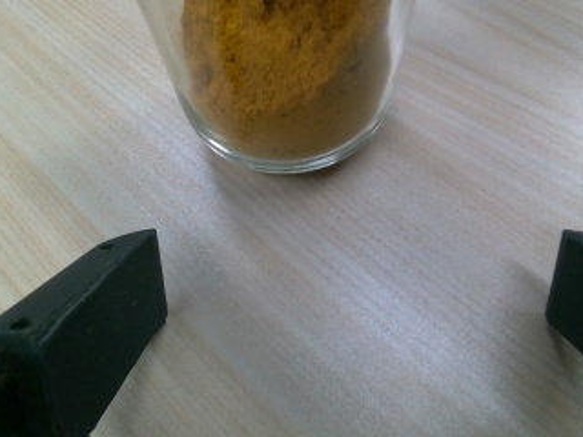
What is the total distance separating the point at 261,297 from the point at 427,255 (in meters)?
0.046

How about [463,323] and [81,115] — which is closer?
[463,323]

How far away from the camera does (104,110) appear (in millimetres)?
137

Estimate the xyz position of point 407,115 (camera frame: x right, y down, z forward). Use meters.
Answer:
(0.038, -0.034, 0.129)

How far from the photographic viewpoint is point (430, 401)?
0.090m

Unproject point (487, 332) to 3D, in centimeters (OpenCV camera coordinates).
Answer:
(4.9, 2.9, 9.6)

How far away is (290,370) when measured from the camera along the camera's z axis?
95 millimetres

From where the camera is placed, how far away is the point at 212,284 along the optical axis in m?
0.106

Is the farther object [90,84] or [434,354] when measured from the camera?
[90,84]

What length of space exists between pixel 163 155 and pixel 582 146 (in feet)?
0.432

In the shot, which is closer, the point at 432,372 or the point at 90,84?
the point at 432,372

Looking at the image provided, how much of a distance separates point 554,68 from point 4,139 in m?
0.187

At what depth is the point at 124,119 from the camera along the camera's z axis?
0.441ft

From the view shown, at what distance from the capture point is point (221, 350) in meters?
0.099

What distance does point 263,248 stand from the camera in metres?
0.111

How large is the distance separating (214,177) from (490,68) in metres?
0.103

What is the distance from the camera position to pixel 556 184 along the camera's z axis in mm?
112

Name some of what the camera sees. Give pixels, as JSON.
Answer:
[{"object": "jar", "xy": [286, 77]}]
